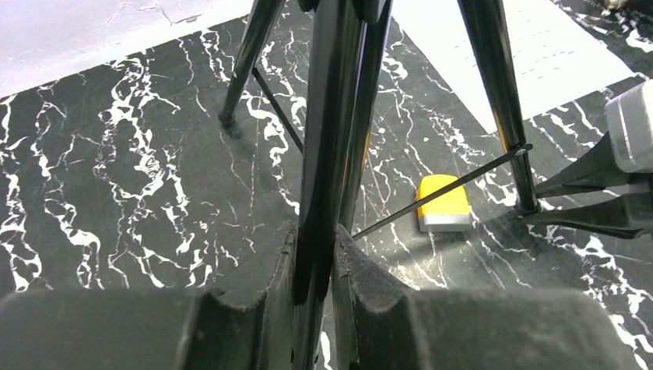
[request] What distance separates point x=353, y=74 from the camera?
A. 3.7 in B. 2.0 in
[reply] A. 3.7 in
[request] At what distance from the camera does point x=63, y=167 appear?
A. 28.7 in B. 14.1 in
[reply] B. 14.1 in
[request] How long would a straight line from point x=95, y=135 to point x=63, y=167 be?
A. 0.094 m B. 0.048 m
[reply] B. 0.048 m
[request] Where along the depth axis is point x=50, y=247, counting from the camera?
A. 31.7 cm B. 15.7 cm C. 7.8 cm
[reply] A. 31.7 cm
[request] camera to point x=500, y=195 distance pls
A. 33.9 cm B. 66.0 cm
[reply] A. 33.9 cm
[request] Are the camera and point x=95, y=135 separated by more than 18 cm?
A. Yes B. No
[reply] A. Yes
